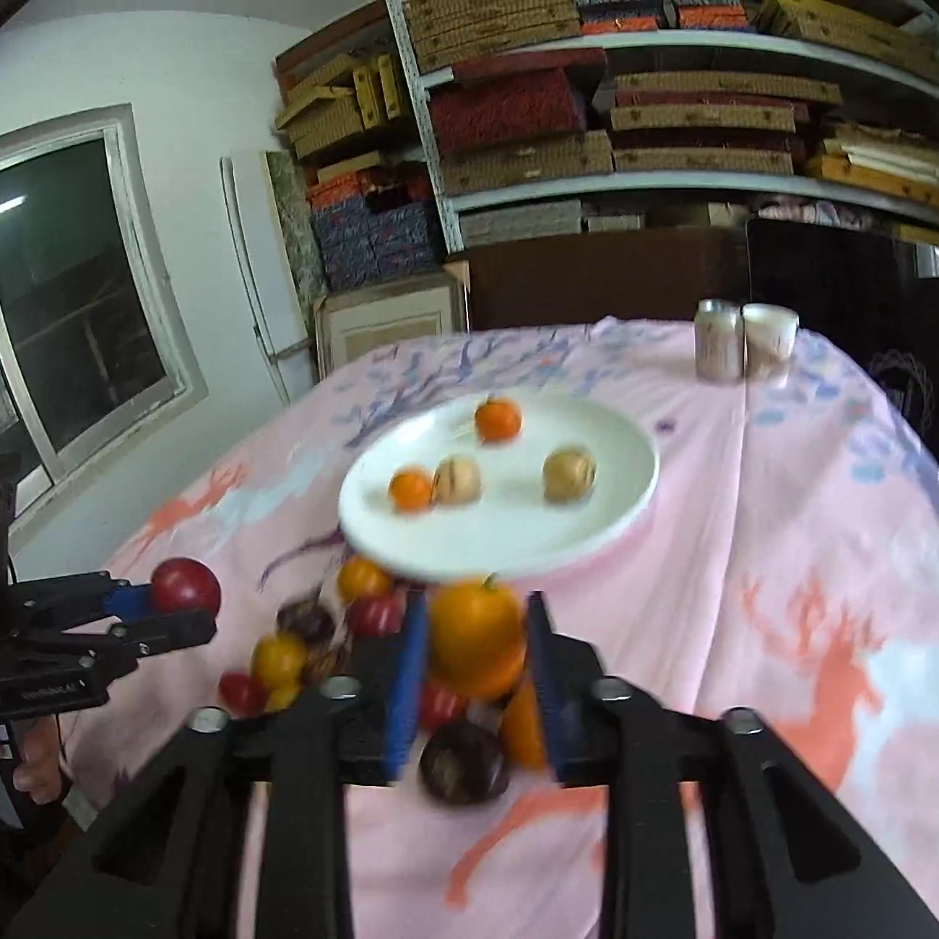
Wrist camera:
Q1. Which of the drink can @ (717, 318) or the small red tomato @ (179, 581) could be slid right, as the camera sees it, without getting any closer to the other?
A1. The drink can

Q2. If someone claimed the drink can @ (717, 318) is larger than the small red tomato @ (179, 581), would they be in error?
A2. No

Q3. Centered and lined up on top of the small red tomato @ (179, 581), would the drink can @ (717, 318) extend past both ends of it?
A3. Yes

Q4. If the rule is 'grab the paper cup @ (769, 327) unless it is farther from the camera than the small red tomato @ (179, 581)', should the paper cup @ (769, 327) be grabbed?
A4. No

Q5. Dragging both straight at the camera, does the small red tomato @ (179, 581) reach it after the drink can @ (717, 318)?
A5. No

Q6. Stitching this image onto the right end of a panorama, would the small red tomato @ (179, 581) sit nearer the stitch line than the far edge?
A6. Yes

